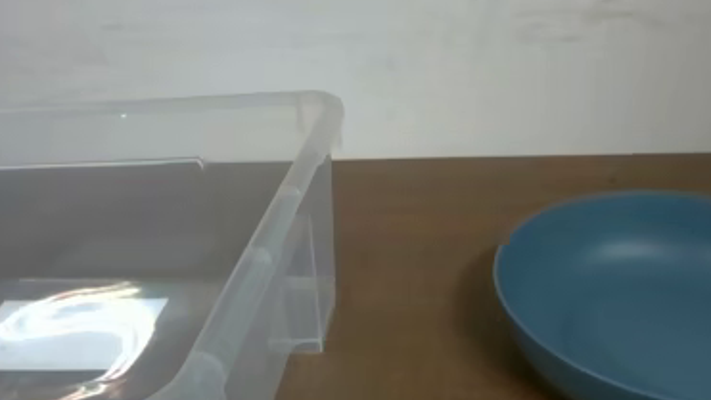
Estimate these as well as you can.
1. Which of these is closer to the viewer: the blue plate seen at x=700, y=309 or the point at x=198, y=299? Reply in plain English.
That would be the blue plate seen at x=700, y=309.
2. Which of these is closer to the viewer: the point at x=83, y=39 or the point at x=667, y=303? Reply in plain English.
That would be the point at x=667, y=303.
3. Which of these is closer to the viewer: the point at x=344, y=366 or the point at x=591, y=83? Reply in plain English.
That would be the point at x=344, y=366.
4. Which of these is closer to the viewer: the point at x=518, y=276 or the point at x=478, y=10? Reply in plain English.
That would be the point at x=518, y=276.
